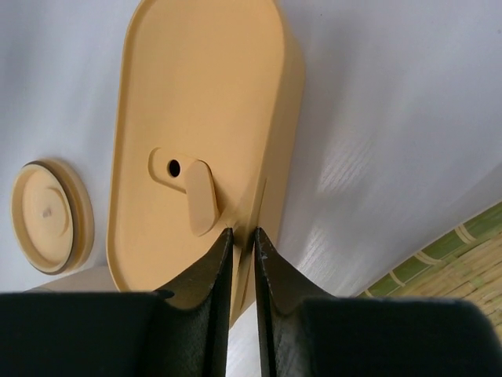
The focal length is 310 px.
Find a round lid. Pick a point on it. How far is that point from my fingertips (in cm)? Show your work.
Where the fingertips would meet: at (243, 233), depth ≈ 14.9 cm
Round lid: at (51, 210), depth ≈ 28.8 cm
Ahead = object depth − fingertip depth = 28.8 − 14.9 = 13.9 cm
Right of the fingertips ≈ -18.5 cm
Down from the fingertips ≈ -0.2 cm
Straight-line distance = √(ahead² + right² + down²) = √(13.9² + (-18.5)² + (-0.2)²) = 23.1 cm
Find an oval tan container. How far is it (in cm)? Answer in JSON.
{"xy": [212, 78], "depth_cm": 14.9}
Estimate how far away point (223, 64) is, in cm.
14.4
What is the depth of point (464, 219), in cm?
14.7
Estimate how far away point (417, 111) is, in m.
0.151
